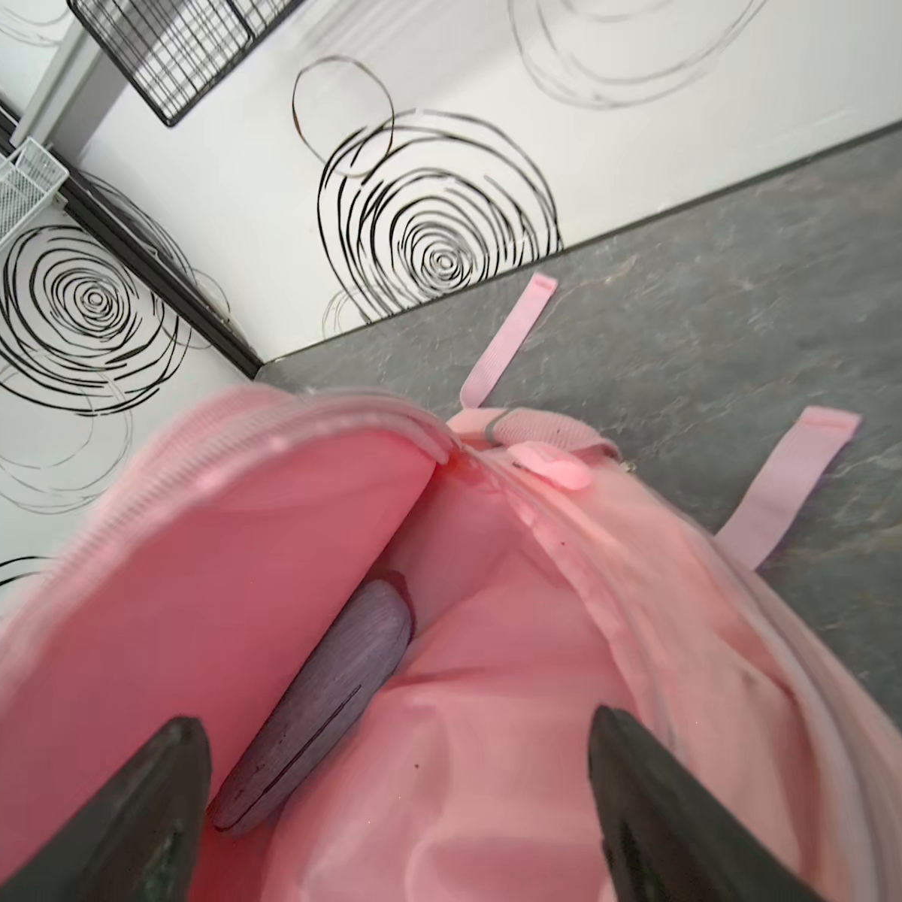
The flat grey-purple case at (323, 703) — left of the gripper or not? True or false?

True.

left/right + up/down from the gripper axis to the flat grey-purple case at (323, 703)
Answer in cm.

left: 3; down: 14

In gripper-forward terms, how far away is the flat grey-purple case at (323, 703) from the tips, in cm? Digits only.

11

